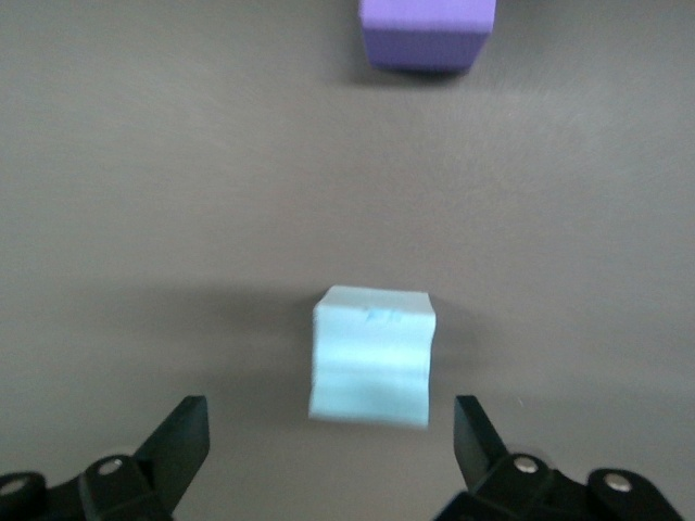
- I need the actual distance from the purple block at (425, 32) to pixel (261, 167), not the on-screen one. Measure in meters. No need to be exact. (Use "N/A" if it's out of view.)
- 0.12m
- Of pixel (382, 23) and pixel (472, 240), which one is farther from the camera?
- Pixel (472, 240)
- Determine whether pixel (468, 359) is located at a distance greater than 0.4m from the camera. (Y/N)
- N
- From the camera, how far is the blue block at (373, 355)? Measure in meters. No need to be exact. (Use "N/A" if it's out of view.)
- 0.20m
